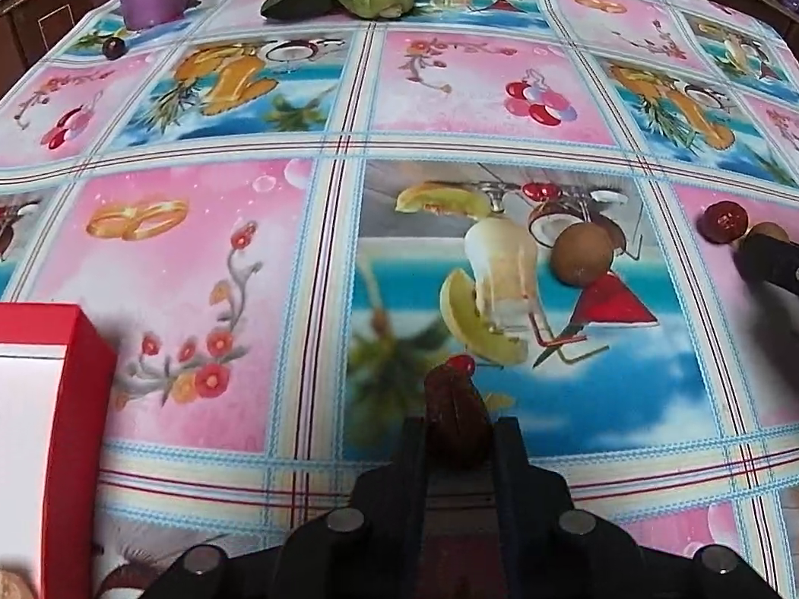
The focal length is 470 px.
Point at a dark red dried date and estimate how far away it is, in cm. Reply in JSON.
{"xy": [454, 423], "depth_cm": 11.9}
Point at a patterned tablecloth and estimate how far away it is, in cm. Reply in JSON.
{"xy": [218, 287], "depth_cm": 14.8}
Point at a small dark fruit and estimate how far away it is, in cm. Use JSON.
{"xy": [113, 46], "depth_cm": 23.7}
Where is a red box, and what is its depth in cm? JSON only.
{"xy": [80, 423], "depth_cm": 9.9}
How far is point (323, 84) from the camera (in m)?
0.224
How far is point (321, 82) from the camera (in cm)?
22.6
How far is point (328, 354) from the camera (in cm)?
14.0
